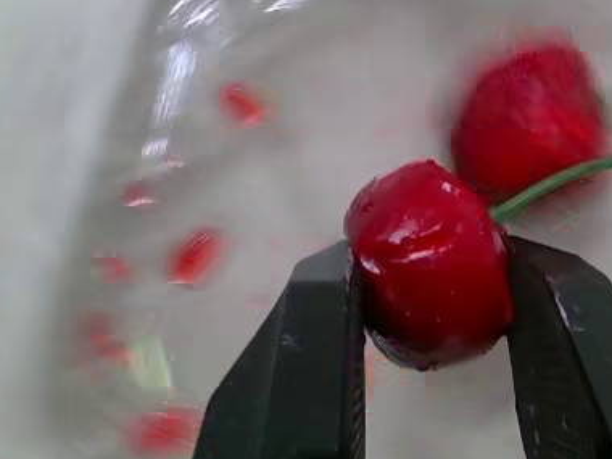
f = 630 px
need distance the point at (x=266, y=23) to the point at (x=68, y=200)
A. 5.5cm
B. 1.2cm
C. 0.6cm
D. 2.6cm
A.

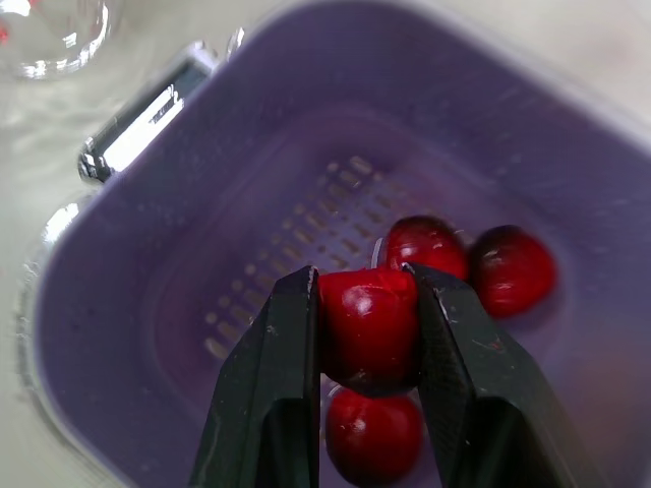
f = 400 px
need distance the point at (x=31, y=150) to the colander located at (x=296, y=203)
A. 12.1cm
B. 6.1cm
A.

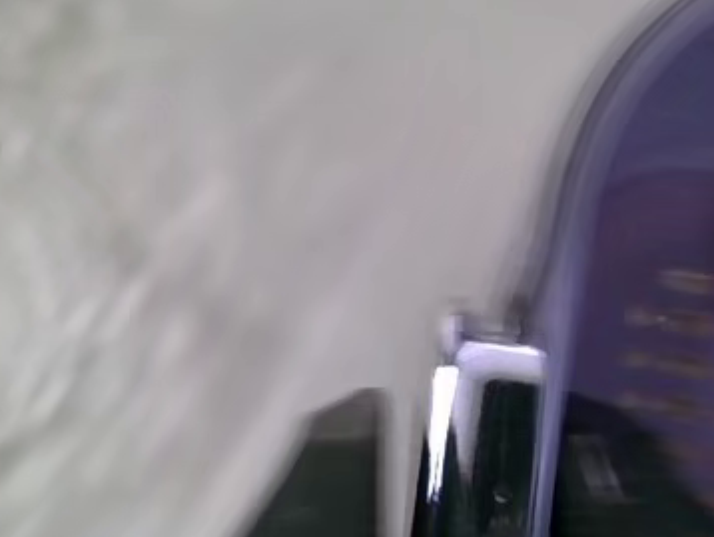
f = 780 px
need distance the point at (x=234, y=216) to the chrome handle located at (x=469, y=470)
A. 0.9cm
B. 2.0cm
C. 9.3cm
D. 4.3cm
C.

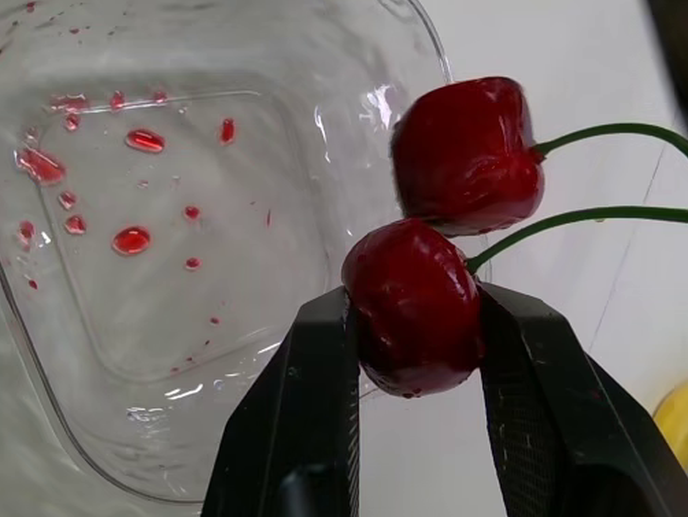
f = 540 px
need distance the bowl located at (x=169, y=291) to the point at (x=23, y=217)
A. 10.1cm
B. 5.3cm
B.

